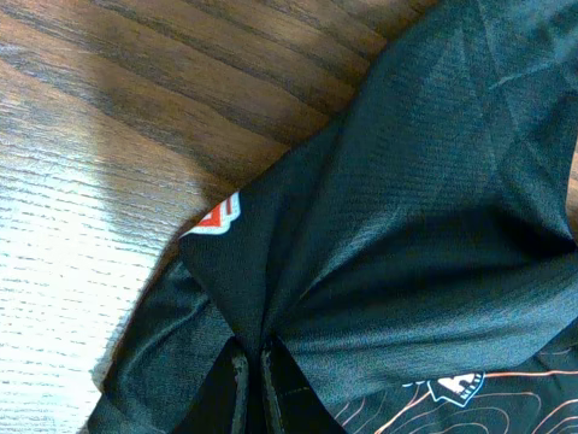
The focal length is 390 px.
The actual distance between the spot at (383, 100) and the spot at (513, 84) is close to 6 centimetres.
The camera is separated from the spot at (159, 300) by 14 centimetres.
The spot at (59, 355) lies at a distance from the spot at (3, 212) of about 6 centimetres.
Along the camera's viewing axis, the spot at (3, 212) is 12 centimetres out.
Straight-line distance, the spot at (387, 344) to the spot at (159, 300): 9 centimetres.
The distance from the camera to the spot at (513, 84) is 16 centimetres.
